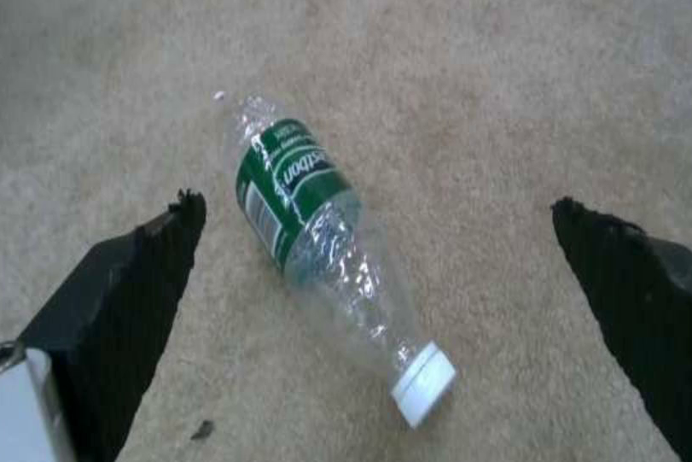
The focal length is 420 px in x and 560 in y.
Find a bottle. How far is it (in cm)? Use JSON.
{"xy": [308, 217], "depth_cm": 22.8}
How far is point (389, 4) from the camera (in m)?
0.43
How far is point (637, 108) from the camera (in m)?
0.34
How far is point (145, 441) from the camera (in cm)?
22.8
